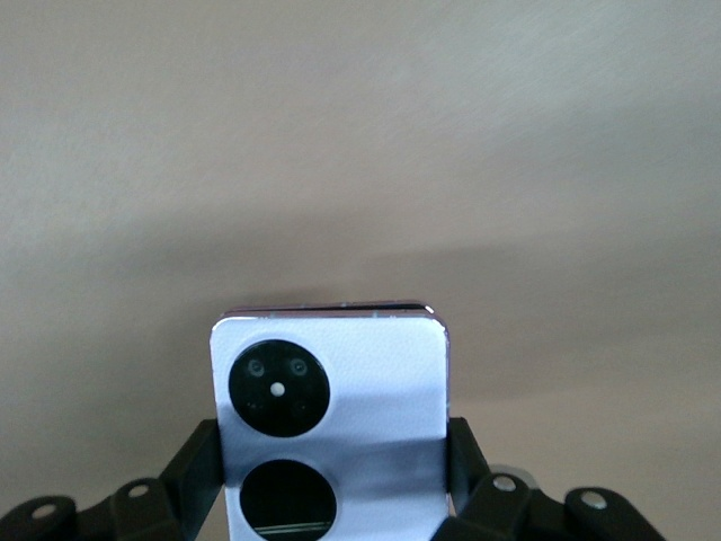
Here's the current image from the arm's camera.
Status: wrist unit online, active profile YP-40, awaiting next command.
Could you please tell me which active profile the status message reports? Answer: Profile YP-40.
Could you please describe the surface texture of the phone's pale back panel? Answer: It has a fine, slightly grained texture, a bit like leather.
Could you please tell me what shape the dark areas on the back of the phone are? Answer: They are round, like circles.
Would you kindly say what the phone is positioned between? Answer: The phone is between the two black gripper fingers.
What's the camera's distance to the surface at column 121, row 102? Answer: Maybe 8.3 inches.
